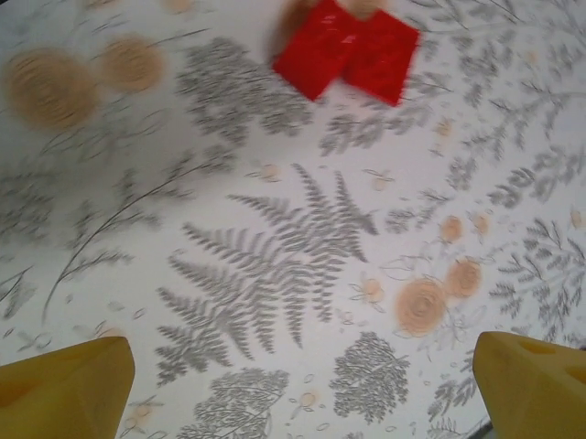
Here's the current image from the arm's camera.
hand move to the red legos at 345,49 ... Right 0.03 m / up 0.07 m / forward 0.15 m.
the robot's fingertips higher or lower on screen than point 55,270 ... Lower.
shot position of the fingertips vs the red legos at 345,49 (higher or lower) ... Lower.
